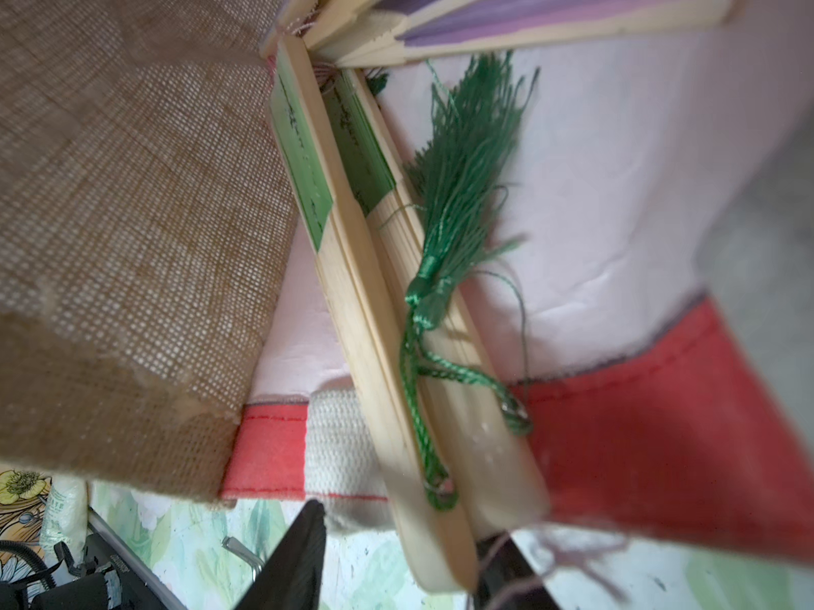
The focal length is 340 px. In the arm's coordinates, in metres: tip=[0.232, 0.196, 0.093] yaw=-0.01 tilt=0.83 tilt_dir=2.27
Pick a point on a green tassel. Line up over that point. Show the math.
Green tassel: pixel (476, 113)
Where the gripper would land: (397, 511)
Offset right in the picture ~ 0.021 m
Offset up in the picture ~ 0.110 m
Picture right, in the arm's axes = (cos(yaw), sin(yaw)) = (cos(-0.01), sin(-0.01)) = (1.000, -0.010)
Picture up, in the arm's axes = (-sin(yaw), cos(yaw)) = (0.010, 1.000)
Move = offset right * picture right + offset up * picture up = 0.021 * (1.000, -0.010) + 0.110 * (0.010, 1.000) = (0.022, 0.110) m
New position = tip + move = (0.232, 0.196) + (0.022, 0.110) = (0.254, 0.306) m
Distance to move = sqrt(0.022**2 + 0.110**2) = 0.112 m
Lined up before moving (within 0.02 m)? 0.112 >= 0.02, so no
